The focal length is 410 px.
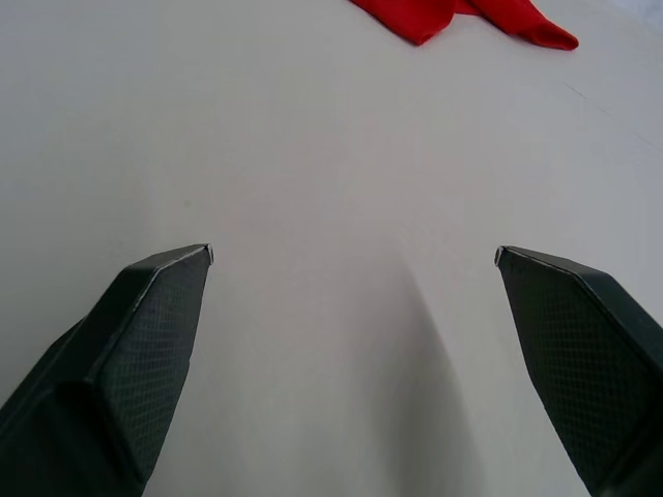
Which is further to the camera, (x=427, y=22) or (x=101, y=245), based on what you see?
(x=427, y=22)

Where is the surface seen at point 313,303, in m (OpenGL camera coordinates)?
(-0.005, -0.016, -0.114)

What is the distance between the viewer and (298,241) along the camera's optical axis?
0.125 meters

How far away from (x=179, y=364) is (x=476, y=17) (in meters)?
0.333

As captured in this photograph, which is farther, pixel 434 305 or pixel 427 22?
pixel 427 22

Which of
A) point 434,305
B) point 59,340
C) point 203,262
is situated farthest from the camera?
point 434,305

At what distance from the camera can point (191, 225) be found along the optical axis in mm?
115

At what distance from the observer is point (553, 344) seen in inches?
2.92

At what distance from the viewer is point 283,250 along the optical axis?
0.400 feet

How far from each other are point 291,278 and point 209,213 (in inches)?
1.23

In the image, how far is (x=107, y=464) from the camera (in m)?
0.060

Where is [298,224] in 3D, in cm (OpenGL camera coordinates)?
(-1.1, 0.7, -12.9)

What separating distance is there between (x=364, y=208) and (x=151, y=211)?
0.068m

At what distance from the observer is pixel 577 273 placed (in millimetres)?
70

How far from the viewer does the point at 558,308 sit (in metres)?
0.073

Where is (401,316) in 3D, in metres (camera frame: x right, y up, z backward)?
(0.020, -0.021, -0.120)

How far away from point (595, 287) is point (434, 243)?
0.076 m

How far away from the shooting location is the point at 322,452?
92 millimetres

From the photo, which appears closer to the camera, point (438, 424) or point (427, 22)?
point (438, 424)

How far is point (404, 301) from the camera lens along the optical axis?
0.404ft

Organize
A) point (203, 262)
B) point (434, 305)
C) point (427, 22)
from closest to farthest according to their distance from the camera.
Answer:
point (203, 262) → point (434, 305) → point (427, 22)

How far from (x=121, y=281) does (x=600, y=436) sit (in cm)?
8.2
